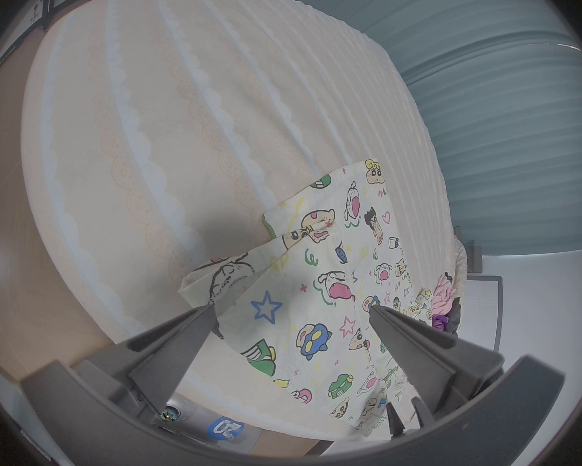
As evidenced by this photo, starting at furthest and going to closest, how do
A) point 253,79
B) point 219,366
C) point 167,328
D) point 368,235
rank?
point 368,235, point 253,79, point 219,366, point 167,328

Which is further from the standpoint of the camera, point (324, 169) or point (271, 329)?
point (324, 169)

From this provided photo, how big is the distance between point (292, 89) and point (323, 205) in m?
0.164

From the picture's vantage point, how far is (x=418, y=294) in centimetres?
40.6

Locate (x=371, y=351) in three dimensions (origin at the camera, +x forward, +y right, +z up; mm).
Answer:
(253, 144, -215)

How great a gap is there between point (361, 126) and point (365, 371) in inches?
16.84

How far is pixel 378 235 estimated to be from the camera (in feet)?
0.875

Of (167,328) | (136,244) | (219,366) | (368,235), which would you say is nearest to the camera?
(167,328)

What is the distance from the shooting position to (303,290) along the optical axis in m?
0.152

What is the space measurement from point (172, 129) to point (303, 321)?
203 mm

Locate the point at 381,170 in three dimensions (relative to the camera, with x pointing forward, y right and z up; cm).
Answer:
(29.8, 17.7, 12.2)

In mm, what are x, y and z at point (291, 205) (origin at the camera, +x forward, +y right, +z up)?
(166, 1, 27)

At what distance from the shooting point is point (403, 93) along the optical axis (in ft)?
1.887

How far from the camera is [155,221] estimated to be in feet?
0.330

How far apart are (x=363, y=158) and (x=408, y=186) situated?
23.5 centimetres

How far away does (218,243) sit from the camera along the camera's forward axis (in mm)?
127

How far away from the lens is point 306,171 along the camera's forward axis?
0.605ft

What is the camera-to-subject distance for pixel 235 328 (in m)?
0.105

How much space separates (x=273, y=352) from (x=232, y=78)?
269 millimetres

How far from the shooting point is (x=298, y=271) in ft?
0.498

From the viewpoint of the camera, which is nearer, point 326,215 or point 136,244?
point 136,244

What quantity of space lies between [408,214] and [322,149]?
0.310m

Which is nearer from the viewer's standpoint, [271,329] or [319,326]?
[271,329]
